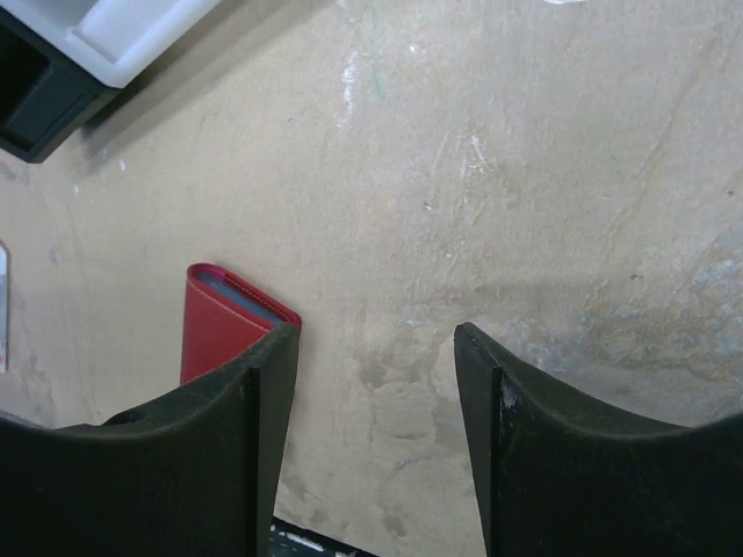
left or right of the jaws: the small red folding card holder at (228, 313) left
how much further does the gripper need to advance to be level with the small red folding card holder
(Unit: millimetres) 51
